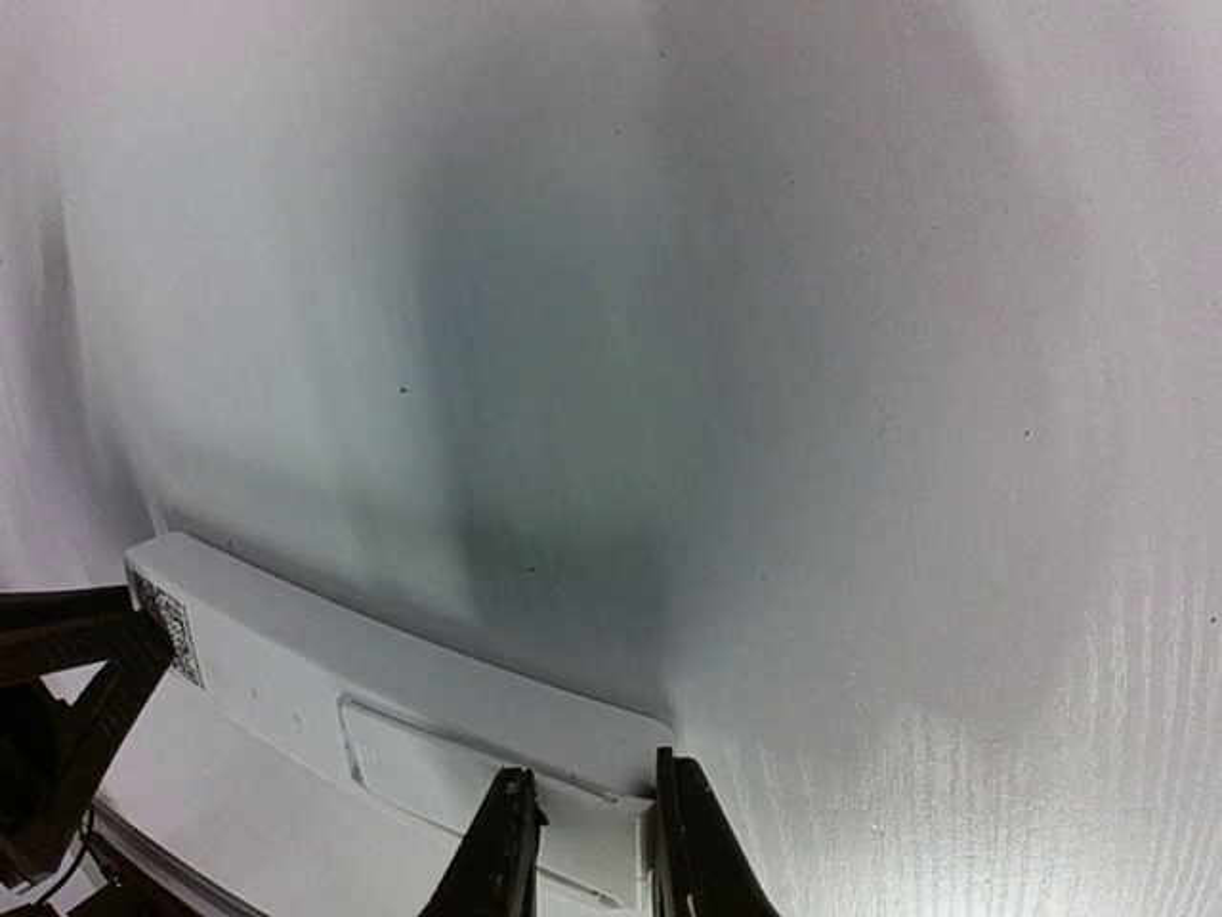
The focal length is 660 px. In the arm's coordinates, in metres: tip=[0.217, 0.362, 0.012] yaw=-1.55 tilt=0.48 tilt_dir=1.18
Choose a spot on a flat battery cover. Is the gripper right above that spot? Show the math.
Flat battery cover: at (430, 767)
Where the gripper would land: (593, 794)
Gap right in the picture ≈ -0.029 m
Gap up in the picture ≈ -0.001 m
Picture right, in the arm's axes = (cos(yaw), sin(yaw)) = (cos(-1.55), sin(-1.55)) = (0.021, -1.000)
Picture up, in the arm's axes = (-sin(yaw), cos(yaw)) = (1.000, 0.021)
Move = gap right × picture right + gap up × picture up = -0.029 × (0.021, -1.000) + (-0.001) × (1.000, 0.021) = (-0.002, 0.029) m
New position = tip + move = (0.217, 0.362) + (-0.002, 0.029) = (0.215, 0.391) m
Distance to move = √((-0.002)² + 0.029²) = 0.029 m
Lined up (within 0.02 m)? 0.029 ≥ 0.02, so no
